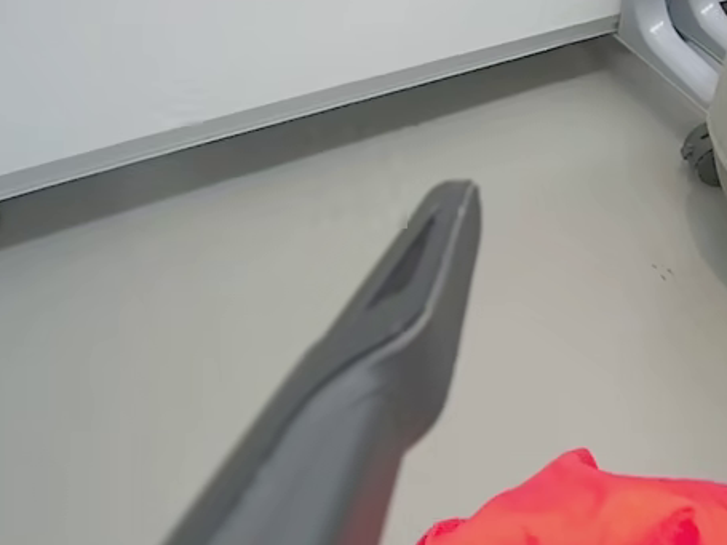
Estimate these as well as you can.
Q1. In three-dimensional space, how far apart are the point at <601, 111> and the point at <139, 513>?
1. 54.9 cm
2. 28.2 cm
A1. 1

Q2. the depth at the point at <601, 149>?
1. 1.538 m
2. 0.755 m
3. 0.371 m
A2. 2

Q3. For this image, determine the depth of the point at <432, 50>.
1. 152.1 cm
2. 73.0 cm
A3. 2

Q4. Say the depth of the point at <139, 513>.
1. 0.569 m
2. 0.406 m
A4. 1

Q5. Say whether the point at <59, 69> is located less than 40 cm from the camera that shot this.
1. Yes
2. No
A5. 2

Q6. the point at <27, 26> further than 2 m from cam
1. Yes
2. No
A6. 2

